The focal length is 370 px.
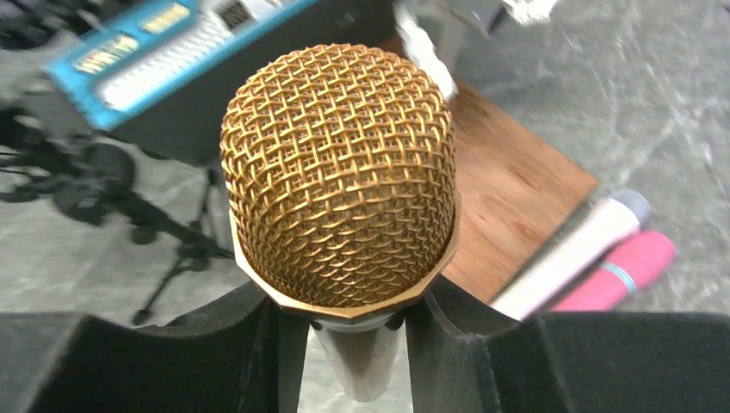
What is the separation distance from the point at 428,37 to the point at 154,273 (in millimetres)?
398

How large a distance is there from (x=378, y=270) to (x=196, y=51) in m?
0.201

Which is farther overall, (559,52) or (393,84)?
(559,52)

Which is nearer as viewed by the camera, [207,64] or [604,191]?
[207,64]

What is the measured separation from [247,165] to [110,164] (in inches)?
20.97

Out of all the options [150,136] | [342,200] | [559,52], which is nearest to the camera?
[342,200]

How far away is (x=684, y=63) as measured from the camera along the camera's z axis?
50.0 cm

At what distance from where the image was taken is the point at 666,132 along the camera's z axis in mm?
462

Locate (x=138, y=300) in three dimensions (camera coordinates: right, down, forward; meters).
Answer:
(-0.270, 0.111, 0.428)

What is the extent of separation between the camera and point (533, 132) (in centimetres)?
47.4

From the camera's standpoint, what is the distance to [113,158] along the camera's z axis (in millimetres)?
491

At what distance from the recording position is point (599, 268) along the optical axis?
399 millimetres

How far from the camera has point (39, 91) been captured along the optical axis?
0.198m

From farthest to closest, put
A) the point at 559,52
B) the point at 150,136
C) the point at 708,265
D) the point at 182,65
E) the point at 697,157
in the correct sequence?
1. the point at 559,52
2. the point at 697,157
3. the point at 708,265
4. the point at 150,136
5. the point at 182,65

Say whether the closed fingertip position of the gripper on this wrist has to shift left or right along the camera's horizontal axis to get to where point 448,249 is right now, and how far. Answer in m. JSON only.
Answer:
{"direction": "right", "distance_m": 0.023}

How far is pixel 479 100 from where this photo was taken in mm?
485

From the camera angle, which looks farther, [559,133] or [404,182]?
[559,133]

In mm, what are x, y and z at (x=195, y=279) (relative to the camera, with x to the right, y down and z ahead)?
(-205, 87, 434)

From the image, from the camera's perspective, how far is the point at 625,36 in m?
0.526

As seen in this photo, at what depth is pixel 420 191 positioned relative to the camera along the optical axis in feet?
0.220

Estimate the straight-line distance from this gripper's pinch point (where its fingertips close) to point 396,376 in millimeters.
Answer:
277

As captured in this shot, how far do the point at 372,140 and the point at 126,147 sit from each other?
56.7 cm

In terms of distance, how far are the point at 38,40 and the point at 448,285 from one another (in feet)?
1.558

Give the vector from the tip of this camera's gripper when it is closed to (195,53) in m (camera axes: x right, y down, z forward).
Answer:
(-0.096, -0.106, 0.065)

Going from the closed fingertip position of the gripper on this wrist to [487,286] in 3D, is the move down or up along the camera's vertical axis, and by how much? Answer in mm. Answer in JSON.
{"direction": "down", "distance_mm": 67}

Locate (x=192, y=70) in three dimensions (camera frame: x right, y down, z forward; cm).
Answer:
(-10.4, -7.7, 21.5)

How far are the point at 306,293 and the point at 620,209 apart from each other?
1.331 feet
